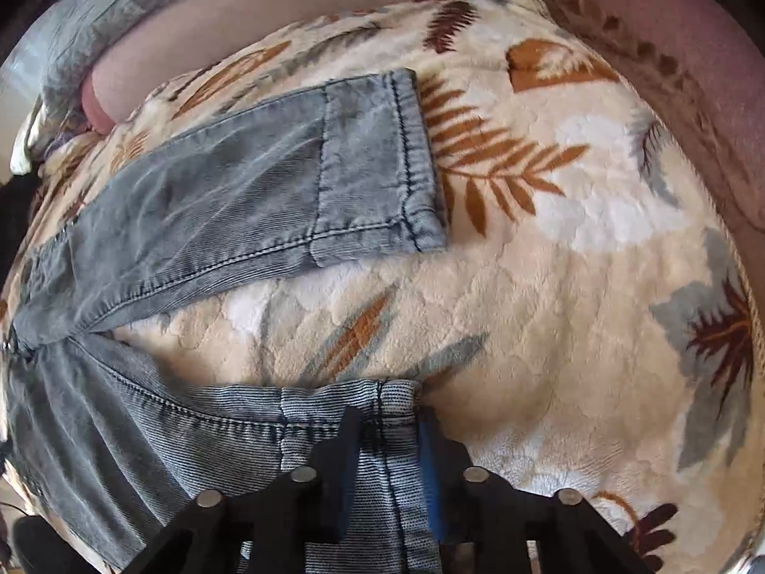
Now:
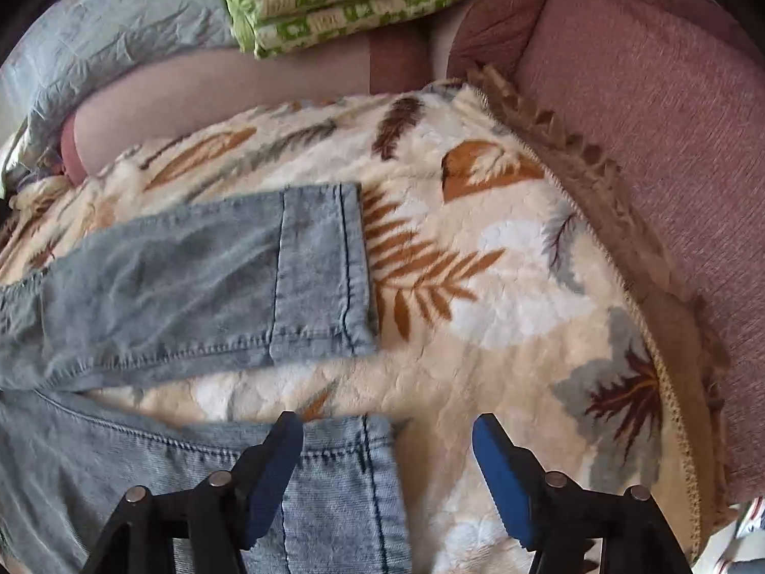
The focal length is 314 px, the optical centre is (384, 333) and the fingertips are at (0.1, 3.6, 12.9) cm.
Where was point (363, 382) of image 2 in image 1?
[430, 284]
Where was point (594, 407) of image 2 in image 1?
[696, 341]
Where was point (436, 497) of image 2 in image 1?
[514, 437]
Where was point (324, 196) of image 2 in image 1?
[373, 85]
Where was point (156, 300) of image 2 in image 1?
[185, 215]
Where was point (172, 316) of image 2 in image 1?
[201, 227]
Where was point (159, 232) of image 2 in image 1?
[189, 148]
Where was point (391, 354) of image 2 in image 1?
[464, 250]
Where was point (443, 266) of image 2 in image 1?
[521, 155]
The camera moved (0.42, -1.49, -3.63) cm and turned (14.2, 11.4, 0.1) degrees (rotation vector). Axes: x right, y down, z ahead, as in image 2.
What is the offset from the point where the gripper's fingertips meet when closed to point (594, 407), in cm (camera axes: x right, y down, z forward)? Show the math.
Same point in image 1: (696, 341)
Lens distortion: too large to triangulate
Depth by eye ≈ 16.1 cm
Right of the camera ≈ 13.2 cm
Down from the camera ≈ 4.7 cm
Offset = (right, down, depth) − fingertips = (13.2, 4.7, 16.1) − (0.1, 3.6, 12.9) = (13.1, 1.1, 3.2) cm
Between the fingers? no
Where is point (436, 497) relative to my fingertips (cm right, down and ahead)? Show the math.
Same point in image 1: (514, 437)
Lens distortion: too large to triangulate
Depth by eye ≈ 14.3 cm
Right of the camera ≈ 2.7 cm
Down from the camera ≈ 8.4 cm
Offset = (right, down, depth) − fingertips = (2.7, 8.4, 14.3) − (0.1, 3.6, 12.9) = (2.6, 4.8, 1.4) cm
Between the fingers? no
